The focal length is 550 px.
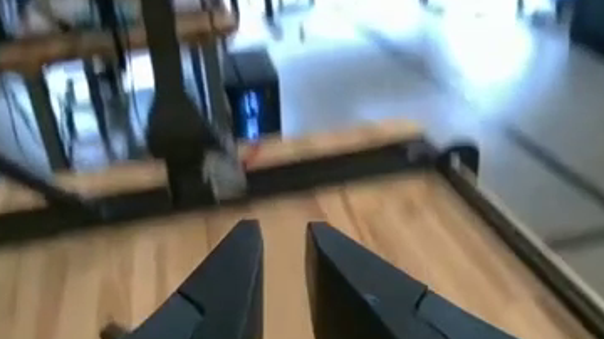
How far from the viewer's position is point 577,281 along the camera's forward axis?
61.2cm

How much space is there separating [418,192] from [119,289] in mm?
429

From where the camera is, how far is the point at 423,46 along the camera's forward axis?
13.148ft

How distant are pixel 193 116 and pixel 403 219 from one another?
310 mm

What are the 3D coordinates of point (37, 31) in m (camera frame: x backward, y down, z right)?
(-1.795, -0.481, -0.920)

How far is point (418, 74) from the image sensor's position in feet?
11.707

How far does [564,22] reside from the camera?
4.206 meters

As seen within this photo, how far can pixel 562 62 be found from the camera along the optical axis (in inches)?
140.22

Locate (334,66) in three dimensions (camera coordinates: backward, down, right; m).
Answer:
(-3.801, -0.714, 0.214)

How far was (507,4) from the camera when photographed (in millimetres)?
4567

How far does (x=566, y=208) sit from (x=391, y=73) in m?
1.660

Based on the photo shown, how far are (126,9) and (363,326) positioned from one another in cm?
182.3

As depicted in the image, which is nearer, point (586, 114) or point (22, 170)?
point (22, 170)

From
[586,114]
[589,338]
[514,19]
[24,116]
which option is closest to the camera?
[589,338]

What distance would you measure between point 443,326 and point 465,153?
0.808 meters

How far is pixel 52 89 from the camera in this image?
5.835 ft

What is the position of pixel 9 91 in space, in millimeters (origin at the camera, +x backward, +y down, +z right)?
(-1790, -270, -1018)

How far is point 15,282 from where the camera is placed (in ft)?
2.199

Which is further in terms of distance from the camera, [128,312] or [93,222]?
[93,222]

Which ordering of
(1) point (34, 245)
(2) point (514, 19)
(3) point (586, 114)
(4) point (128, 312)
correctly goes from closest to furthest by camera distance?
(4) point (128, 312) → (1) point (34, 245) → (3) point (586, 114) → (2) point (514, 19)

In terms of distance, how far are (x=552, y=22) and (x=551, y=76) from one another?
1.096 meters

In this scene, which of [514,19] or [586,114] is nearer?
[586,114]

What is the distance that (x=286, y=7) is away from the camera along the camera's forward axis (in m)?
4.844
